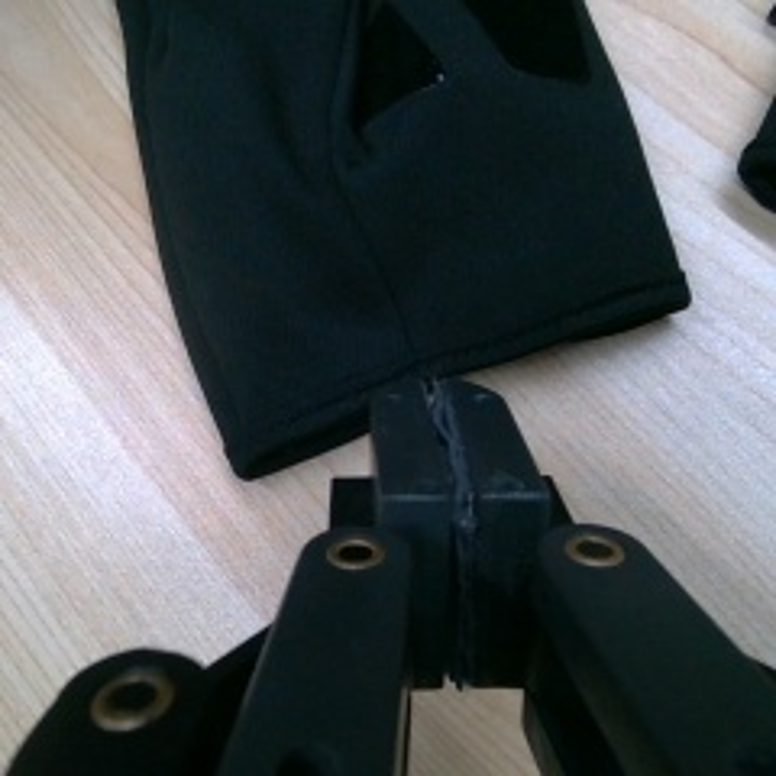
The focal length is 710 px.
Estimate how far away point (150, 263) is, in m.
0.15
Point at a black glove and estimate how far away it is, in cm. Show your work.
Location: (412, 227)
Endpoints: (158, 248), (618, 95)
Size in the image = √((618 − 158)² + (248 − 95)²) = 485 px
Real size ≈ 10.2 cm
Depth = focal length × real size ÷ size in the image = 710 × 10.2 ÷ 485 = 14.9 cm
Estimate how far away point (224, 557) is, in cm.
13.6
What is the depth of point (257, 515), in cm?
13.7
